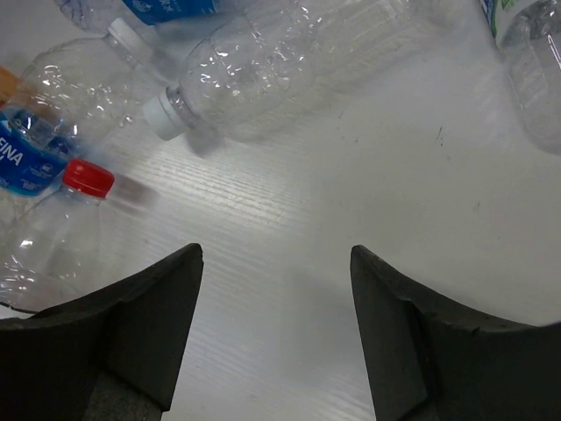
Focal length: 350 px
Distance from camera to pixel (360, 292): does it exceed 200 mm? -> No
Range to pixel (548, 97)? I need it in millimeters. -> 228
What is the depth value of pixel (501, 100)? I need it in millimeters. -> 233
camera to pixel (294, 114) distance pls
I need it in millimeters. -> 258
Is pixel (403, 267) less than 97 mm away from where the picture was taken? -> No
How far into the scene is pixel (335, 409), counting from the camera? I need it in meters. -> 0.231
